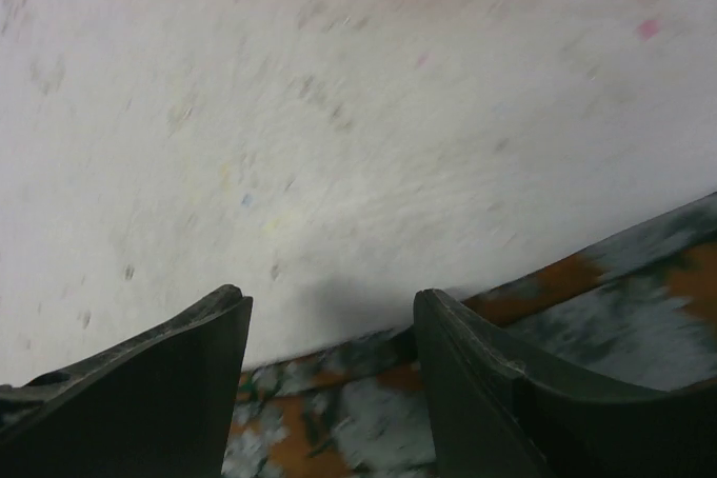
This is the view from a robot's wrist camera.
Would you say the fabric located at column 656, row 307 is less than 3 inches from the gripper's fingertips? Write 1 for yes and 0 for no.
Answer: 0
